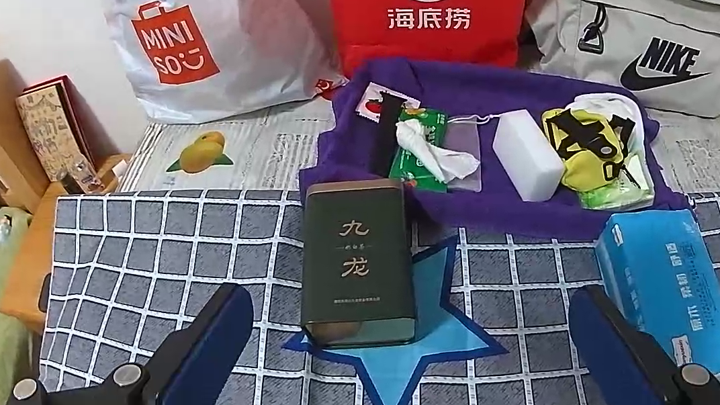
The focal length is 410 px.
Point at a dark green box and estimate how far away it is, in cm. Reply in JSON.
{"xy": [356, 257], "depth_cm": 28.6}
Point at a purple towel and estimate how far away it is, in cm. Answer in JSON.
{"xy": [460, 91], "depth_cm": 49.3}
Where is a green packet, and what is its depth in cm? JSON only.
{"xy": [404, 163], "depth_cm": 40.6}
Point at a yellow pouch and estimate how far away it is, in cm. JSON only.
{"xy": [583, 139], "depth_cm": 37.4}
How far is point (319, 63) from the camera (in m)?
0.501
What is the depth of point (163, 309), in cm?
31.2
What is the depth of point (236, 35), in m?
0.371
